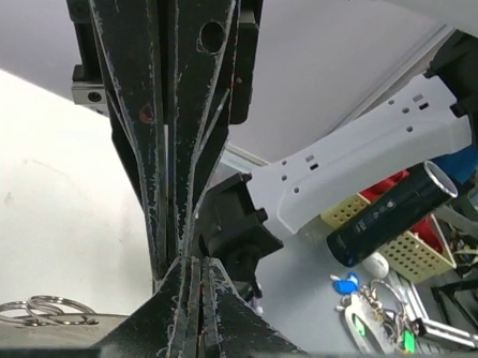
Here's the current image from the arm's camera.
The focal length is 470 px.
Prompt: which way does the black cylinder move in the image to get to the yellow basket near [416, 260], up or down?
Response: down

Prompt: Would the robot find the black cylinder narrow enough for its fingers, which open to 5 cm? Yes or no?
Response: no

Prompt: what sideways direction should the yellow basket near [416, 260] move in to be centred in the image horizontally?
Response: left

